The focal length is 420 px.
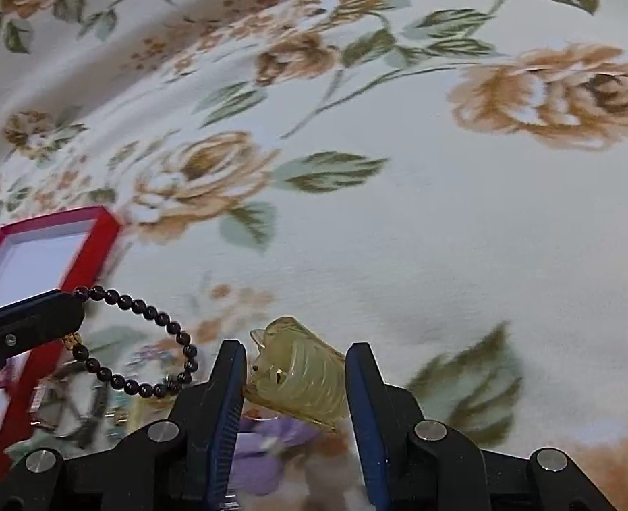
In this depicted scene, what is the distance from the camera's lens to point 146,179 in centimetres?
34.4

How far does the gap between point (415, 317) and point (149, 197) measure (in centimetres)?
24.5

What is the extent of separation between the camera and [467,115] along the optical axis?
0.797 ft

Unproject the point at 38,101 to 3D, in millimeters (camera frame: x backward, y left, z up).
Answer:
(-478, 399, 223)

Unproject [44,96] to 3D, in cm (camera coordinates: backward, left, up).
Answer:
(-47.5, 38.7, 22.9)

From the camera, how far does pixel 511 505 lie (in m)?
0.07

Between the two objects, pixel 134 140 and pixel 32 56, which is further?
pixel 32 56

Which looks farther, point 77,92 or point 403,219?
point 77,92

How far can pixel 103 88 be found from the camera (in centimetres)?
48.4

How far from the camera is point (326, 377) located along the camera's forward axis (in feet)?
0.45

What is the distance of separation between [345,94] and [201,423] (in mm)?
277

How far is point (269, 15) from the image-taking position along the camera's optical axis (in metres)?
0.41

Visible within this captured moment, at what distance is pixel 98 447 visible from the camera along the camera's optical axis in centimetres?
20.0

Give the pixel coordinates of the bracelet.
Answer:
(149, 343)

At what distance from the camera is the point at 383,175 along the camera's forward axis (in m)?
0.24

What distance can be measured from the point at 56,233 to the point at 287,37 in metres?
0.31

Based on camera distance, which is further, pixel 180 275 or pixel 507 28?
pixel 507 28

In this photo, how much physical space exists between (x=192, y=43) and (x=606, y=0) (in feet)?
1.54
